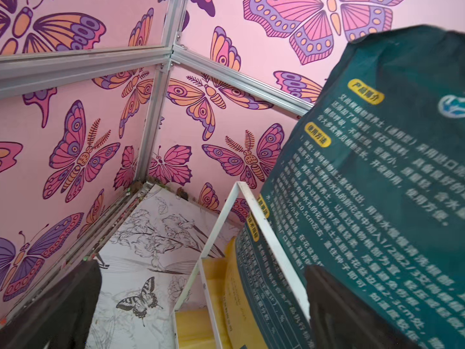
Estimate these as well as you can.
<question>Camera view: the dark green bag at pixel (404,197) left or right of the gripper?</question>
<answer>Right</answer>
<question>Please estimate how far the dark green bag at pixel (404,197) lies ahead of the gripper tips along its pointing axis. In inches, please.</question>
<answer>1.7 in</answer>
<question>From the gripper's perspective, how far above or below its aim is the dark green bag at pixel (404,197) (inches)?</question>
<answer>Up: 0.3 in</answer>
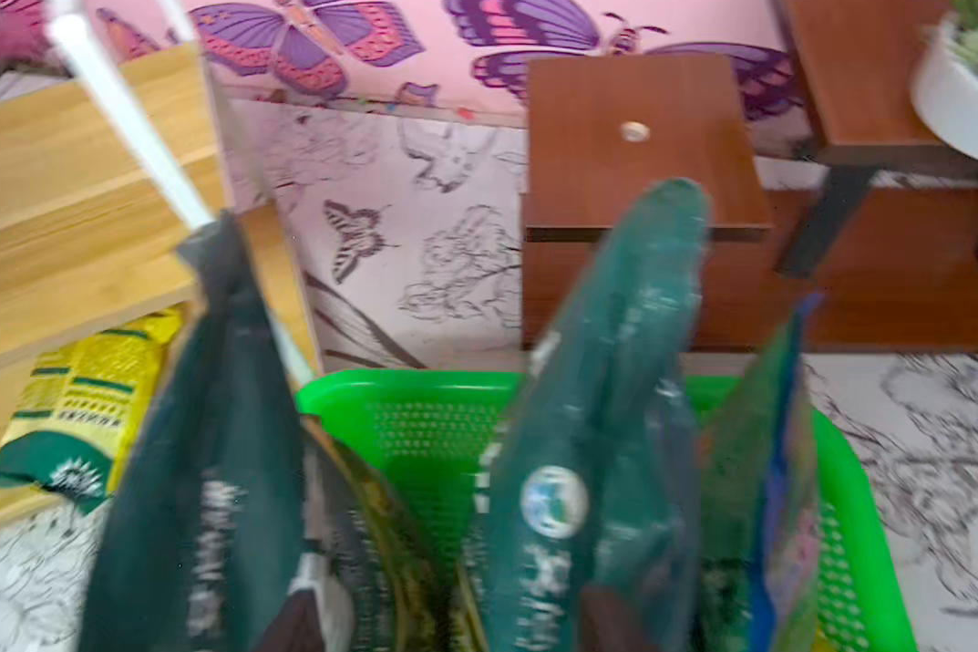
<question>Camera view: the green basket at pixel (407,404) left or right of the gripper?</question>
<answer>Left</answer>
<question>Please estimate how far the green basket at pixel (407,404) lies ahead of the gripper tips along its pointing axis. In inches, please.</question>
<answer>11.7 in</answer>
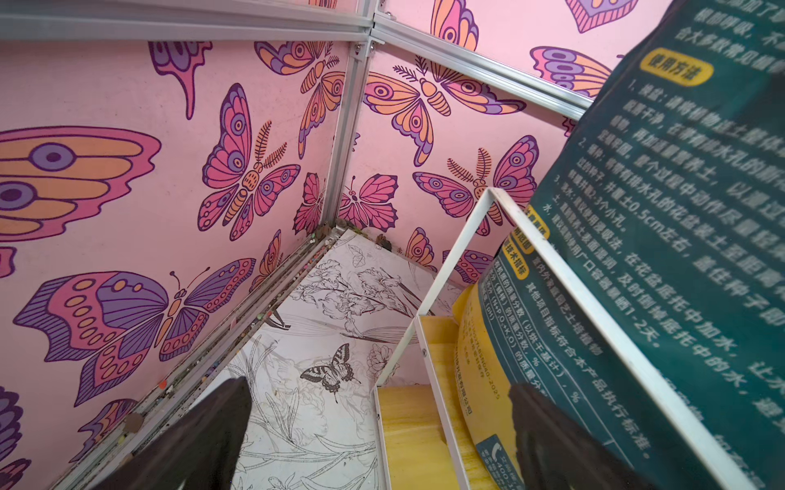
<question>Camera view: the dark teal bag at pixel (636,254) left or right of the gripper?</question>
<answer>Right</answer>
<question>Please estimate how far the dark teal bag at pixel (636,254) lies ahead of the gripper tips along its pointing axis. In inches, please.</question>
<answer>1.7 in</answer>
